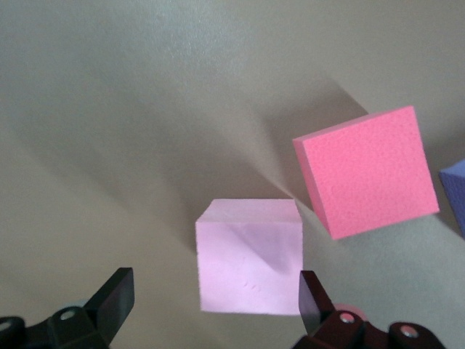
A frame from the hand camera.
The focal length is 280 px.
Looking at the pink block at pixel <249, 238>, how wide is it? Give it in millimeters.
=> I'd put it at 62 mm.
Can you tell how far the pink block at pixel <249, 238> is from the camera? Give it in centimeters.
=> 16.5 cm, roughly.
